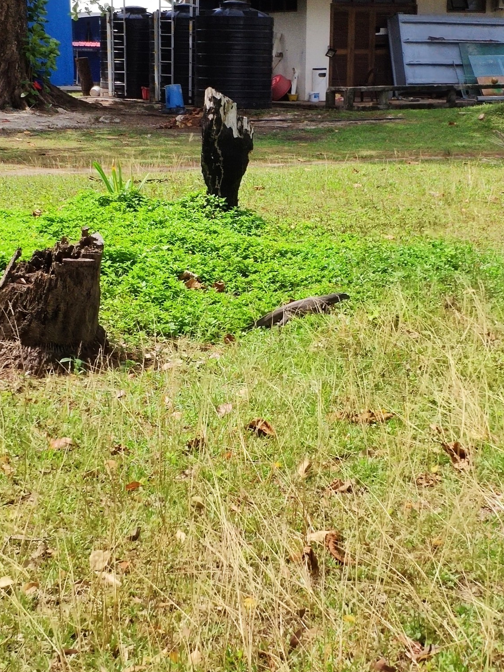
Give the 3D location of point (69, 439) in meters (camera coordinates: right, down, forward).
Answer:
(-0.81, 0.46, 4.51)

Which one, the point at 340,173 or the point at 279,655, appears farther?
the point at 340,173

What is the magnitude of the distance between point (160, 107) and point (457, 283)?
62.5 ft

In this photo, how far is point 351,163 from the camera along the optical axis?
45.3 feet

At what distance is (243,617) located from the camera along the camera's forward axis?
3.16 metres

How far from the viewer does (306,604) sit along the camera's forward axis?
128 inches

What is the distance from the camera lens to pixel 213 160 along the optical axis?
9.26 m

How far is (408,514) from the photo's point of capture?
3.73 meters

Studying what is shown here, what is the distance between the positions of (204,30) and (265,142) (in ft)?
23.3

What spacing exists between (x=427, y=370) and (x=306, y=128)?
14593 mm

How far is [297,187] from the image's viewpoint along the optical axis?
1126cm

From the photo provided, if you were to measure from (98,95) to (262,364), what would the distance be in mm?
25842

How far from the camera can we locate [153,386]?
525cm

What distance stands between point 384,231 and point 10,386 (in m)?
4.43

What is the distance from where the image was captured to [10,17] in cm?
2120

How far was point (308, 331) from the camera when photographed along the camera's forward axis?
19.4 feet

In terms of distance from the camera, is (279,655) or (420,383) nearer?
(279,655)

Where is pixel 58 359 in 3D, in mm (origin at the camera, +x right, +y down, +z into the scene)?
(-1052, 125, 5550)

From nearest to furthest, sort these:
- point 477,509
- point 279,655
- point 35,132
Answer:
1. point 279,655
2. point 477,509
3. point 35,132

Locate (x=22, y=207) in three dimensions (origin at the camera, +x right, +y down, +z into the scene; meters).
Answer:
(-2.21, -1.23, 9.73)

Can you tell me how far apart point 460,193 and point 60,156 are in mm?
6454

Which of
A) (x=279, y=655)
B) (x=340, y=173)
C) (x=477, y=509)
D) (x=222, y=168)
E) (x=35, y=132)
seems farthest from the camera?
(x=35, y=132)

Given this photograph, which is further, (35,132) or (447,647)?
(35,132)
